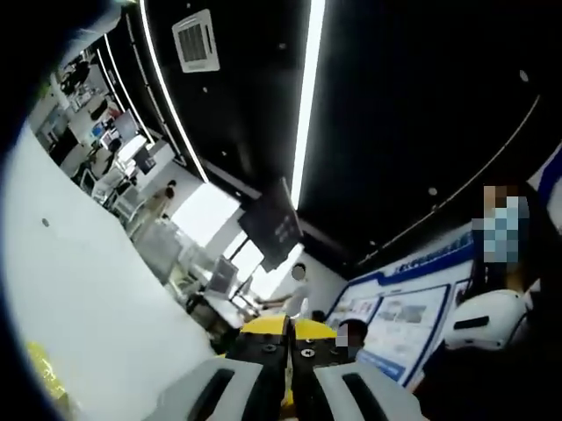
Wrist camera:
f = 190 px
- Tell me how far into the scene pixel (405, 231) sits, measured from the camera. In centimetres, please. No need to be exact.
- approximately 247 centimetres
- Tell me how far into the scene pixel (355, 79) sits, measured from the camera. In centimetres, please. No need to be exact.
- approximately 122 centimetres
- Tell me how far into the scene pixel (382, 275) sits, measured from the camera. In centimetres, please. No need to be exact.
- approximately 291 centimetres
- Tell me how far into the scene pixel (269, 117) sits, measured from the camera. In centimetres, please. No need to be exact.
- approximately 216 centimetres
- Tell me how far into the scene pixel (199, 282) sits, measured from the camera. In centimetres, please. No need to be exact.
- approximately 203 centimetres
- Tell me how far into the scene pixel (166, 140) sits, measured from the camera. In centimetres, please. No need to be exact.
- approximately 473 centimetres
